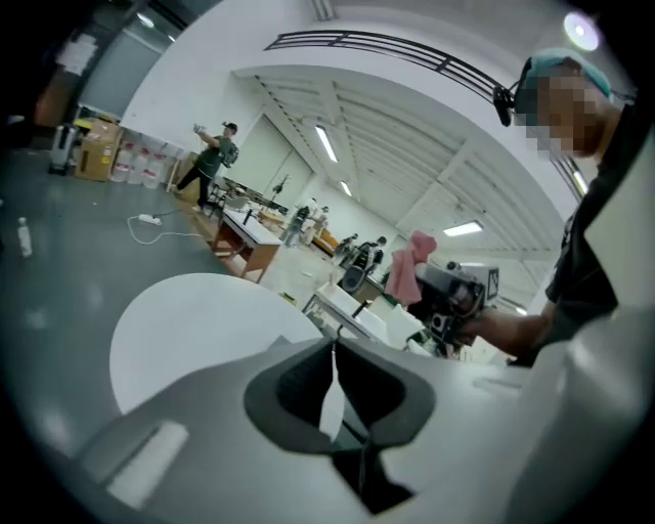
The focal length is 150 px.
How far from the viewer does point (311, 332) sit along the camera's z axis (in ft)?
1.74

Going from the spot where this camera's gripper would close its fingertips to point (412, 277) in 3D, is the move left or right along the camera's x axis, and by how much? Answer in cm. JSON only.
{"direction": "right", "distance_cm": 9.8}

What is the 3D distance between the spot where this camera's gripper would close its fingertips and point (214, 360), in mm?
327

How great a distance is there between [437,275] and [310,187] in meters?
5.51

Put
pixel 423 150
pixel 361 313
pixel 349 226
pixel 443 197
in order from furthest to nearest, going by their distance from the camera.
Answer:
pixel 349 226, pixel 443 197, pixel 423 150, pixel 361 313

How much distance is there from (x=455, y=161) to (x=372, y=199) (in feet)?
11.64

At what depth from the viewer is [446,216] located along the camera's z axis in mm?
2860

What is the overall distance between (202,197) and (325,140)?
292.4 centimetres

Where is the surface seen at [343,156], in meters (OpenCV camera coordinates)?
(0.301, -2.709, 3.530)

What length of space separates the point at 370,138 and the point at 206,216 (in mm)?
3410

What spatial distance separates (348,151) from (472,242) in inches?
143.35

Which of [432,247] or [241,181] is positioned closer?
[432,247]

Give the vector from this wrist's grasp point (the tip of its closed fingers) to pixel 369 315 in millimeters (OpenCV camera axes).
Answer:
(390, 522, 1415)

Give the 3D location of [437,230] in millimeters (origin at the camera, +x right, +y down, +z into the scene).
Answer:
(2934, -828, 3745)

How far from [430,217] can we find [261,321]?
4.24 m

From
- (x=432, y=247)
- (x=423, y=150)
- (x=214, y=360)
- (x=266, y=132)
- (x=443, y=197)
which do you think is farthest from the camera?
(x=266, y=132)

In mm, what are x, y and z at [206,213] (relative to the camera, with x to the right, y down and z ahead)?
(-2614, -986, 2615)

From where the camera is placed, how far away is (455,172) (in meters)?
1.69

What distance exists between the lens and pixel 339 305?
127.1cm

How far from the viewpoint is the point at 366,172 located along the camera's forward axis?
368.9 cm

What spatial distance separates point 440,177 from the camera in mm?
1915

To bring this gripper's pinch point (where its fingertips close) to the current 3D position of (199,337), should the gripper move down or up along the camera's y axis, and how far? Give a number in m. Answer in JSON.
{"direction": "down", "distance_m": 0.117}

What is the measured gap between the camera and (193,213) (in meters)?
2.12

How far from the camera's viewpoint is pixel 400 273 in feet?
0.67

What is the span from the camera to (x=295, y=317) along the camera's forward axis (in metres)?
0.54

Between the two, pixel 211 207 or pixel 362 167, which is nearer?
pixel 211 207

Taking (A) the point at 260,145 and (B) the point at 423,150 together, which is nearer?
(B) the point at 423,150
